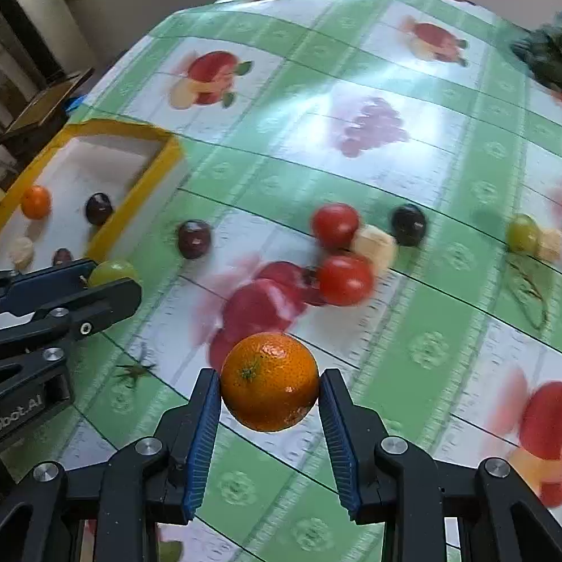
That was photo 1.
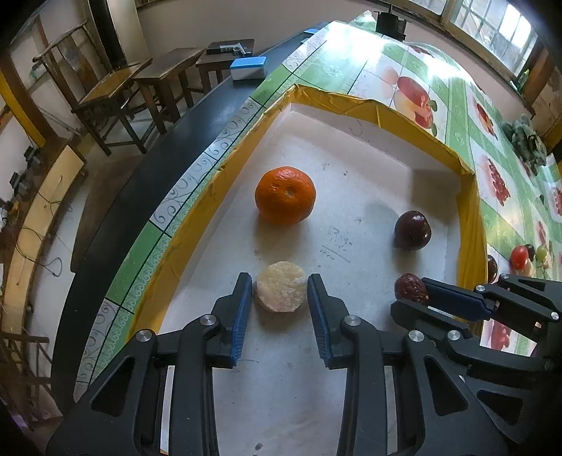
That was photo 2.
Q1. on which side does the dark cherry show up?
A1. right

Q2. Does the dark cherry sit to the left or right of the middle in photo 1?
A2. left

